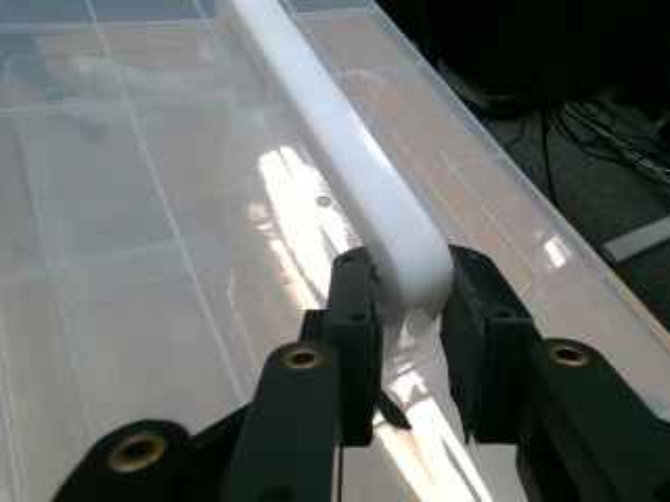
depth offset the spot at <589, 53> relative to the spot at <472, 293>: 1368 mm
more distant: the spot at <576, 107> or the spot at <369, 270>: the spot at <576, 107>
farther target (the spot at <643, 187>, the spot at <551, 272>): the spot at <643, 187>
